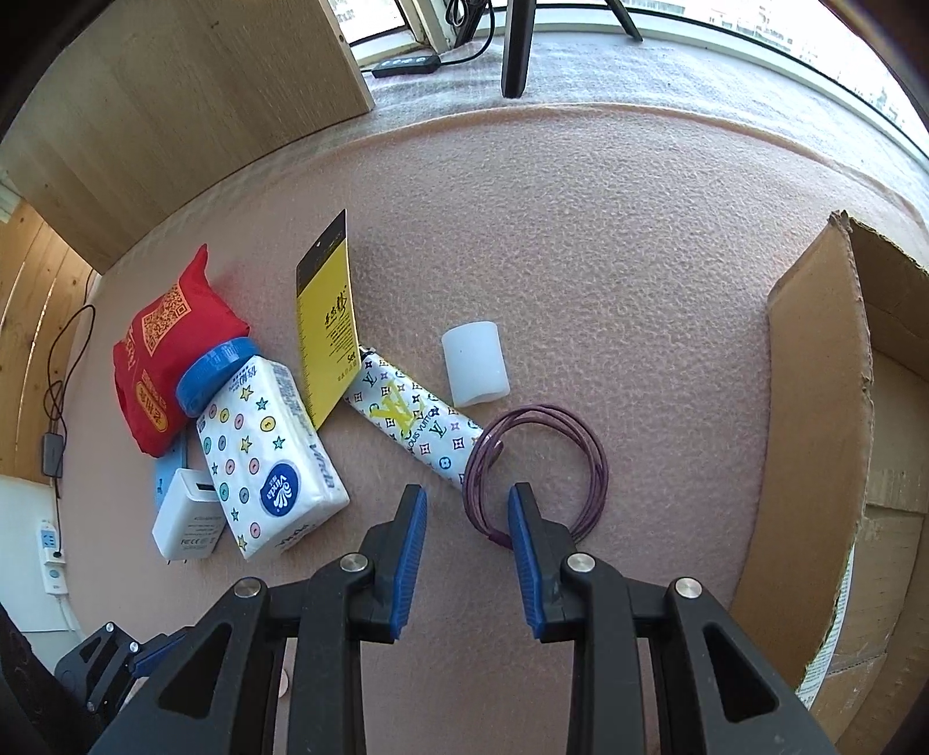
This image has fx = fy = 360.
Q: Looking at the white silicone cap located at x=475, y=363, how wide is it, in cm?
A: 2.1 cm
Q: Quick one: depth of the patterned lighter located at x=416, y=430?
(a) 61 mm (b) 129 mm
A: (b) 129 mm
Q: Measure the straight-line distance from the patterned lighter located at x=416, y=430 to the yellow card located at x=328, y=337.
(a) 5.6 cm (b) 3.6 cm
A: (a) 5.6 cm
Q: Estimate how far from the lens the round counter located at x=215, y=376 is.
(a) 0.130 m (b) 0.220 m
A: (a) 0.130 m
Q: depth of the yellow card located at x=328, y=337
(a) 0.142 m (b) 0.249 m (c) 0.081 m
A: (a) 0.142 m
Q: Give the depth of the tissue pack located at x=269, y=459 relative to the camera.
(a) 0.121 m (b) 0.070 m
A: (a) 0.121 m
